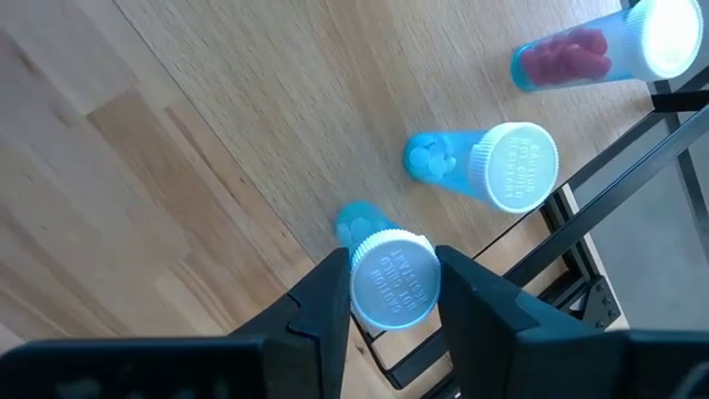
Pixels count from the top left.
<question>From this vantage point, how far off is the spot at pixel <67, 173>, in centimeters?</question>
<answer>24.7</answer>
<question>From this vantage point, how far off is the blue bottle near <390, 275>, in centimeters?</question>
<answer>9.3</answer>
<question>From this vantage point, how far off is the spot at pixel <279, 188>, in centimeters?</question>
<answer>14.6</answer>
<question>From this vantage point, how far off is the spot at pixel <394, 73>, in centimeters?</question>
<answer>15.5</answer>
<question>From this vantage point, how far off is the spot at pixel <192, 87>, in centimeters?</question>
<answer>13.1</answer>
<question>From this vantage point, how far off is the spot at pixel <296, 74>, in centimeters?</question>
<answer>14.0</answer>
